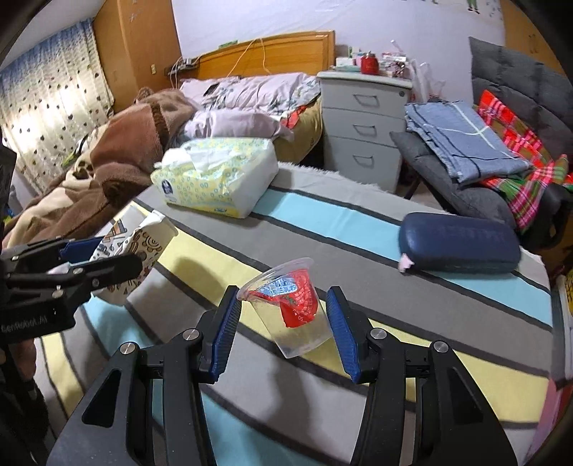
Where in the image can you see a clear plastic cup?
(290, 308)

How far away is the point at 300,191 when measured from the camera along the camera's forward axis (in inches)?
9.76

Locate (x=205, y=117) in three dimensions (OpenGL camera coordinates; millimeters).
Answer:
(-229, 364, -571)

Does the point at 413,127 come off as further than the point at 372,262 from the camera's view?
Yes

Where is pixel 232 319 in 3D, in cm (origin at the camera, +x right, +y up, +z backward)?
(-2.3, -3.8, -9.7)

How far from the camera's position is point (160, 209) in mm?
266

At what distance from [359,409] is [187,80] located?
1989mm

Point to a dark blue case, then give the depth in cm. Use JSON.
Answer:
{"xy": [460, 244], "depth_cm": 14.4}

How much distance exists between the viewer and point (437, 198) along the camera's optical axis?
40.9cm

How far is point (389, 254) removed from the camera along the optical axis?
17.4cm

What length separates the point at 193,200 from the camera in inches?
9.36

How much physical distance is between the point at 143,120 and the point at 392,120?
886mm

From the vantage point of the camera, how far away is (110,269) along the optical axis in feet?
0.320

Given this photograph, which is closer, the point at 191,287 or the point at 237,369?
the point at 237,369

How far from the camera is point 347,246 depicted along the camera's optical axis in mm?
187

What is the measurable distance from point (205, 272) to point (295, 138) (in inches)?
29.32

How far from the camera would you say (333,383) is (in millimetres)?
114

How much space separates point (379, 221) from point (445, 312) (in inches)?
4.23
